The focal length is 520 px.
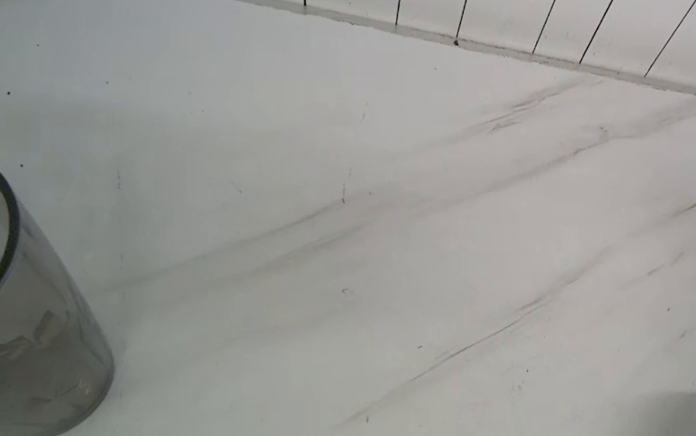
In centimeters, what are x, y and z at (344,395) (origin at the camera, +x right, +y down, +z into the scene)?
(0.1, 10.0, 32.1)

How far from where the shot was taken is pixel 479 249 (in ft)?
1.22

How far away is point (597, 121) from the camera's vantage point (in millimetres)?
443

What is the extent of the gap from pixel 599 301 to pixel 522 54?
0.738 feet

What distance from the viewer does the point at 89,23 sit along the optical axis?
0.44 m

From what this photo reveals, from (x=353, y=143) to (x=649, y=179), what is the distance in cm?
25.7

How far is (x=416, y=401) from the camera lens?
319 millimetres

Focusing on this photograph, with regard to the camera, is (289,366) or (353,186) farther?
(353,186)

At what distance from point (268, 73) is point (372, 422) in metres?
0.25

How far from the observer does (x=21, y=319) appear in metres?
0.22

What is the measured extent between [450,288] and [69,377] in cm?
20.6

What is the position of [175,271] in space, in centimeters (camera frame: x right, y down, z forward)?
(-9.5, 3.1, 35.4)

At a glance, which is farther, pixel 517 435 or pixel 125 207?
pixel 125 207

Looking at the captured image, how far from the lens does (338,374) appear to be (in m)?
0.33

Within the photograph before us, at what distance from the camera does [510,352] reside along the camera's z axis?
1.100ft

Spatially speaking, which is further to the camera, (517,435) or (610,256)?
(610,256)

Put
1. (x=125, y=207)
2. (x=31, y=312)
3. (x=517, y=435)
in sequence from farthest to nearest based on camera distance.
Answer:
(x=125, y=207)
(x=517, y=435)
(x=31, y=312)

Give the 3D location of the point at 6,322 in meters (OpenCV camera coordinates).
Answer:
(-0.108, 0.034, 0.216)

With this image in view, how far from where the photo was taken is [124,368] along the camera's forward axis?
326 mm

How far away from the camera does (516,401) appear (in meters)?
0.32

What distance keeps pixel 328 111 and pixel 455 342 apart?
0.19m

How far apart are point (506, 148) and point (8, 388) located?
0.33 meters

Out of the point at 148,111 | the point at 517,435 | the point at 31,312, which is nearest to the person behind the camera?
the point at 31,312
